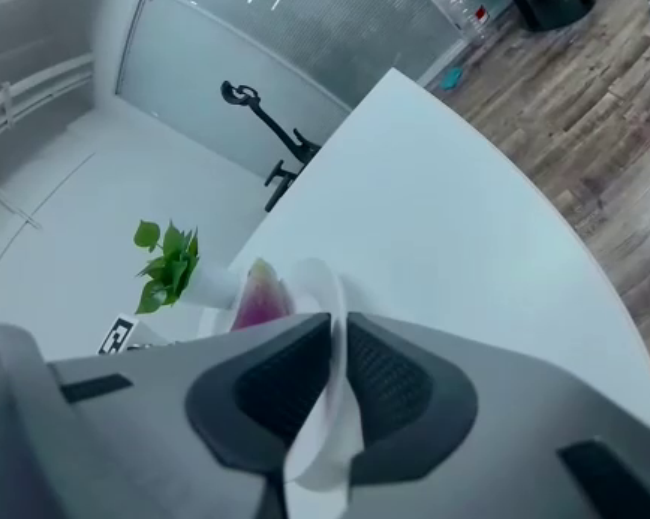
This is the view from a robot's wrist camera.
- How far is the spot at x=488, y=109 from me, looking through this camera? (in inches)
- Somewhere near 34.2 inches.
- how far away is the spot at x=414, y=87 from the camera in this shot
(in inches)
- It's about 7.0 inches away.
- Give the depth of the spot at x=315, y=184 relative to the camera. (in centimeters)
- 30.8 centimeters, roughly.
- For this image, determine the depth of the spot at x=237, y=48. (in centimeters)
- The spot at x=237, y=48 sits about 122.5 centimeters away.
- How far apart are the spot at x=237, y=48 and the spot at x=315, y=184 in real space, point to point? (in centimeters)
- About 187.8 centimeters.
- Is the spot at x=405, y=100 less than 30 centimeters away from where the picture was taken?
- Yes
